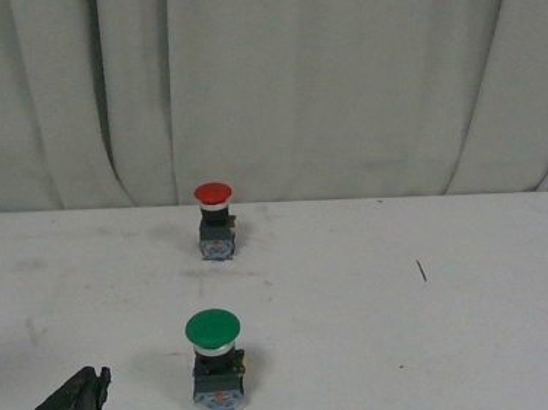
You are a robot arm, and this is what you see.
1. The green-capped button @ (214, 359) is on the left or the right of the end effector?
left
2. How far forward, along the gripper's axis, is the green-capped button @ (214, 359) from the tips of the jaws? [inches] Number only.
8.9
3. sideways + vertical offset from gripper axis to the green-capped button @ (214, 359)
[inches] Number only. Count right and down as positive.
(-1.9, 7.9)
